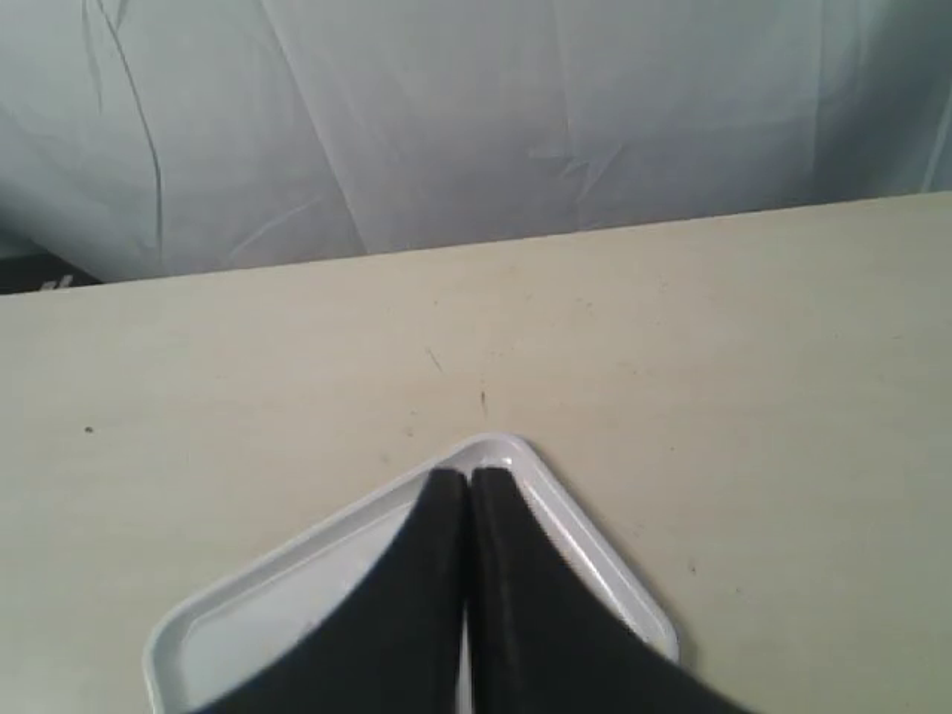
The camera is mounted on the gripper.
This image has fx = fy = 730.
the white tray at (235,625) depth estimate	17.5 inches
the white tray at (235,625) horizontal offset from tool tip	5.5 inches left
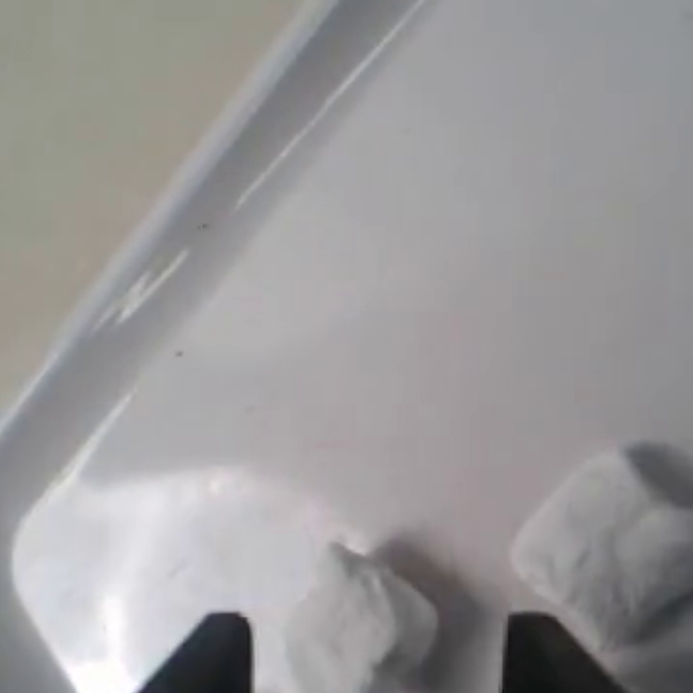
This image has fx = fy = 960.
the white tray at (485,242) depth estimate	7.0 inches
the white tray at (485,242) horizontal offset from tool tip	0.8 inches right
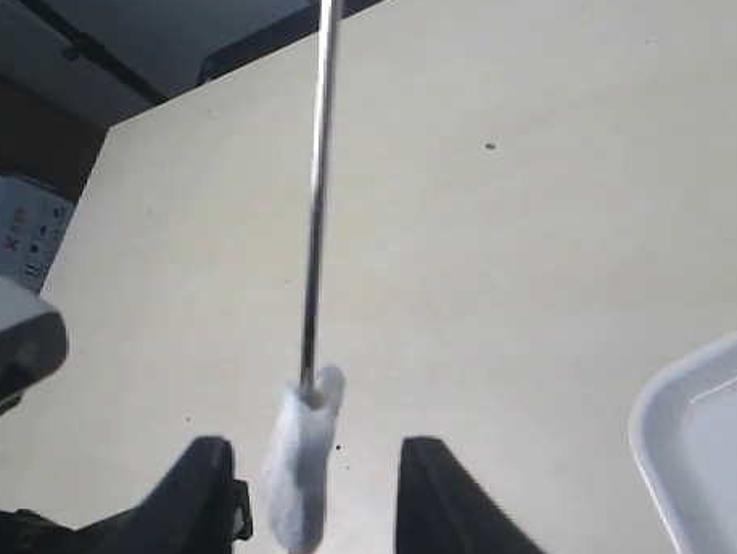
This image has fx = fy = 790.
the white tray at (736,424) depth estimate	12.6 inches
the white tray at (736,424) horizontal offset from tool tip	6.7 inches right
